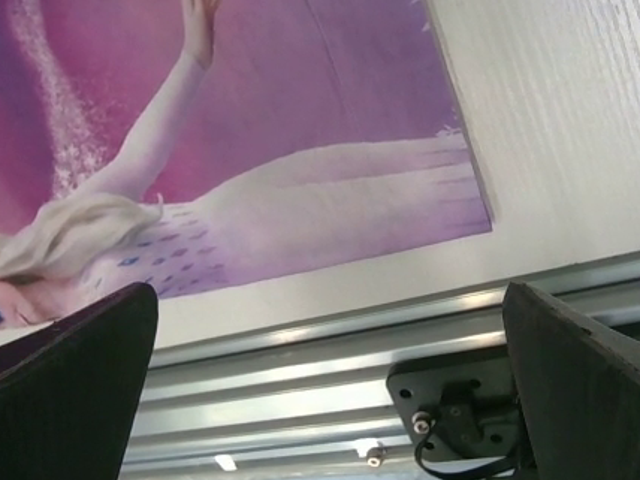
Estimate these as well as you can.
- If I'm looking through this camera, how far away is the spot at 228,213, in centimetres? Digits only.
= 31.7
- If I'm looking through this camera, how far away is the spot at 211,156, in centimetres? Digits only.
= 30.1
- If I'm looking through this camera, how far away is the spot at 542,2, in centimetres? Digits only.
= 22.6
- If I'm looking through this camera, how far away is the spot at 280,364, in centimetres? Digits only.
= 36.5
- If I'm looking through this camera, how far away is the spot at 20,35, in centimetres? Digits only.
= 29.7
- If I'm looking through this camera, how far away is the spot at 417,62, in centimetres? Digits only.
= 24.9
